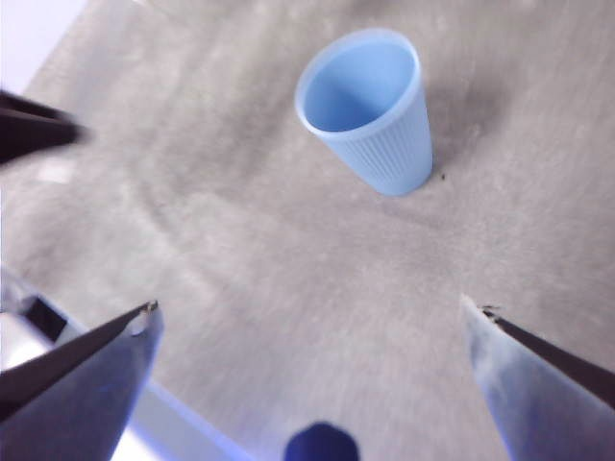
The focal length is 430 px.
- the blue ribbed cup side-to-side offset from the gripper axis: 3 centimetres to the right
- fingers to the blue ribbed cup forward along the tool axis: 22 centimetres
